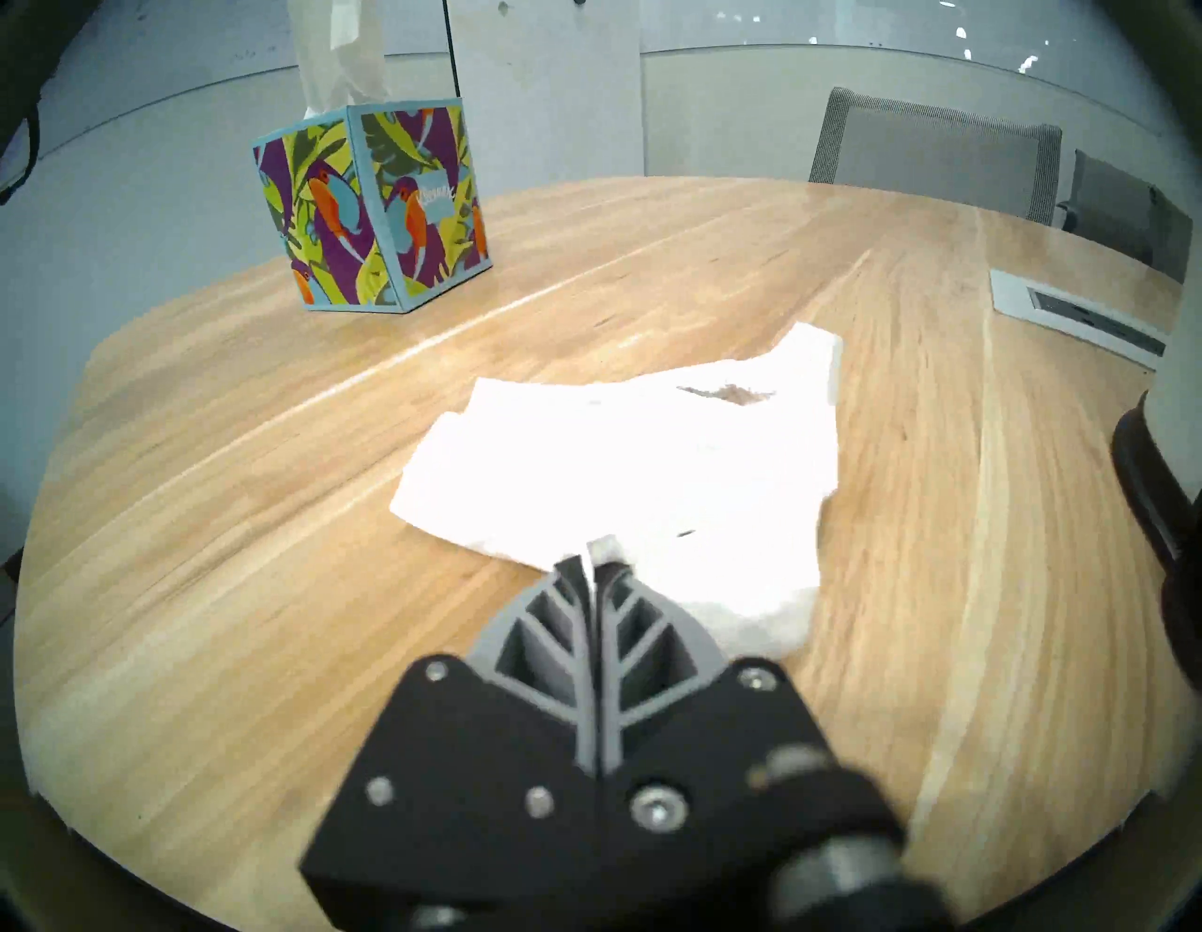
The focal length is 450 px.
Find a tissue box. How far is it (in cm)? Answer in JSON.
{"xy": [369, 189], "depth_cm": 25.5}
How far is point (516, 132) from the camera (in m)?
1.869
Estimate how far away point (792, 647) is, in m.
0.099
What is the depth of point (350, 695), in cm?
9.7
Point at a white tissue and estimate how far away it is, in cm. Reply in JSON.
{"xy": [707, 490], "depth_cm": 13.3}
